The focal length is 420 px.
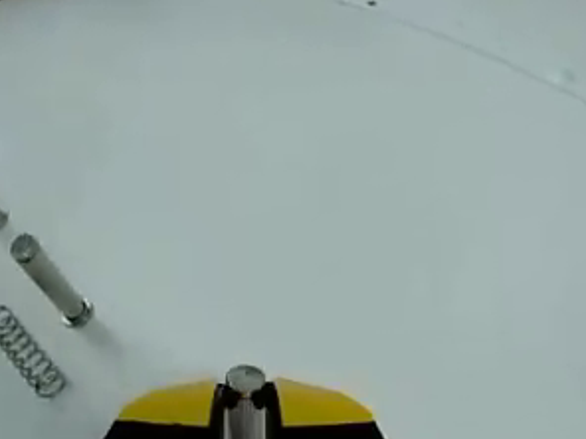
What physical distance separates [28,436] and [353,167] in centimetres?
22.0

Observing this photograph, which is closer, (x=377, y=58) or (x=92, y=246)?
(x=92, y=246)

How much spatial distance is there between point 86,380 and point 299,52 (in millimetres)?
283

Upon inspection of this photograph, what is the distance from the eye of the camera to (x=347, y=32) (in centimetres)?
35.0

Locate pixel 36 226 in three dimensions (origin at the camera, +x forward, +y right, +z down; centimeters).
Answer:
(20.7, -14.5, 0.5)

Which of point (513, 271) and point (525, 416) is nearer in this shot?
point (525, 416)

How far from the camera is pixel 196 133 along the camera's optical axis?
257 mm

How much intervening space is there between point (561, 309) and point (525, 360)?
0.131ft

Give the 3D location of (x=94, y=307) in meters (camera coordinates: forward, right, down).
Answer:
(0.180, -0.093, 0.043)

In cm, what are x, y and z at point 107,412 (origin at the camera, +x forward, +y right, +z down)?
(15.0, -7.4, 8.2)

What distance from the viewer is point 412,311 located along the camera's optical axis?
187mm

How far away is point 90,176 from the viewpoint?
0.760 ft

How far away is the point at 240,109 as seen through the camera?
273mm

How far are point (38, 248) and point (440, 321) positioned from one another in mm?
175

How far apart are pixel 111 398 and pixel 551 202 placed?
0.267 m

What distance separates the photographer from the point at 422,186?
9.26 inches

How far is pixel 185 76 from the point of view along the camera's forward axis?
299mm

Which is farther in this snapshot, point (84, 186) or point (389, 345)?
point (84, 186)

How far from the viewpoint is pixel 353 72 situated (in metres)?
0.307

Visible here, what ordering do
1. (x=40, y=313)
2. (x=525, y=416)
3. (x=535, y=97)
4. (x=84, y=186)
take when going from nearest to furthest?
(x=525, y=416), (x=40, y=313), (x=84, y=186), (x=535, y=97)

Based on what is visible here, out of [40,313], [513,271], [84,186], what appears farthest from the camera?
[84,186]

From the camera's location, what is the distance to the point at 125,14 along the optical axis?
0.377 metres

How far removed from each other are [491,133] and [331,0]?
23.2 cm
